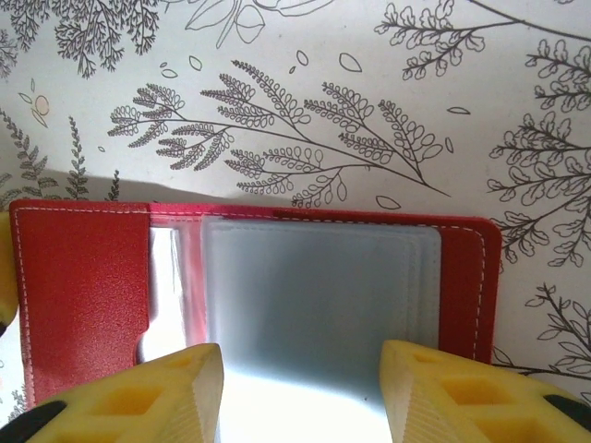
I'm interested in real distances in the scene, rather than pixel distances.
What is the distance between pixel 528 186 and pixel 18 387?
227 millimetres

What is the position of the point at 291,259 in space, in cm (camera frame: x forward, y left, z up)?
(10.0, 0.2, -1.1)

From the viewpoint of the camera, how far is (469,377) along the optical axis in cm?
7.0

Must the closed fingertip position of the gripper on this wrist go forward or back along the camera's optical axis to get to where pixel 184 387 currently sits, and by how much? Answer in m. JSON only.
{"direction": "back", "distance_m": 0.026}

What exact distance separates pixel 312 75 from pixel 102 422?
8.8 cm

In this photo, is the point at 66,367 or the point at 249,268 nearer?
the point at 249,268

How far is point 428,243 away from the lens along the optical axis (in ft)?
0.284

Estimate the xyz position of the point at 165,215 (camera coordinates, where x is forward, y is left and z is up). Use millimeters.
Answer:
(113, 42, 2)

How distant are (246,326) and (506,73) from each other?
0.309 ft

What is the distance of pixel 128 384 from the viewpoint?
70mm

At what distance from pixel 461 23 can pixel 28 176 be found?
0.163 m

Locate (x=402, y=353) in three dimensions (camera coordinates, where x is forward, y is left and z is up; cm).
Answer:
(8.1, -2.3, -3.0)

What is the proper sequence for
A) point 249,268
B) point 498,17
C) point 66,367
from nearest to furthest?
1. point 498,17
2. point 249,268
3. point 66,367

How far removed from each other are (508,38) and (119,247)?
12.3 centimetres

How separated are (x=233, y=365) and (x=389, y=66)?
0.097 metres

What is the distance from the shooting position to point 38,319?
0.437ft

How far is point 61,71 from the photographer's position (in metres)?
0.129

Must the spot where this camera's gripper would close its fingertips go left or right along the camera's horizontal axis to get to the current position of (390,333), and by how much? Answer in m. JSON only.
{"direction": "right", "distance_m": 0.023}

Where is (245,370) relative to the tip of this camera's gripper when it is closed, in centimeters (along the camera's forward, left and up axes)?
(1.8, 1.8, -1.1)

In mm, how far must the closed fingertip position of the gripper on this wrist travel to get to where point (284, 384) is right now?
20

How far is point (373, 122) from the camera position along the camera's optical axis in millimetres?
92

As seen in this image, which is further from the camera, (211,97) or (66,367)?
(66,367)

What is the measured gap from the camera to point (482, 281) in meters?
0.085

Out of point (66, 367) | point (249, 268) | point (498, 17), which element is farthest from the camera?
point (66, 367)

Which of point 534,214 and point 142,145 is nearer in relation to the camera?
point 534,214

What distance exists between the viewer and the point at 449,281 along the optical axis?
0.087 meters

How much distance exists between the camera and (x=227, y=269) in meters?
0.108
